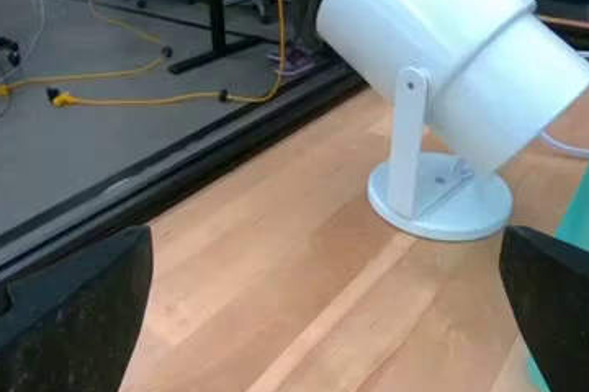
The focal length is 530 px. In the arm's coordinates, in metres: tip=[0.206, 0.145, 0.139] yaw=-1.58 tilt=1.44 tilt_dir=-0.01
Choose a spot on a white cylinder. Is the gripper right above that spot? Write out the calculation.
White cylinder: pixel (421, 8)
Where the gripper would land: below the image
Offset right in the image ≈ 0.067 m
Offset up in the image ≈ 0.220 m
Image right, in the arm's axes = (cos(yaw), sin(yaw)) = (cos(-1.58), sin(-1.58)) = (-0.009, -1.000)
Image up, in the arm's axes = (-sin(yaw), cos(yaw)) = (1.000, -0.009)
Move = offset right * image right + offset up * image up = 0.067 * (-0.009, -1.000) + 0.220 * (1.000, -0.009) = (0.219, -0.069) m
Goal = tip + move = (0.206, 0.145) + (0.219, -0.069) = (0.425, 0.076) m
Distance to move = sqrt(0.219^2 + (-0.069)^2) = 0.230 m
Lined up (within 0.02 m)? 0.230 >= 0.02, so no
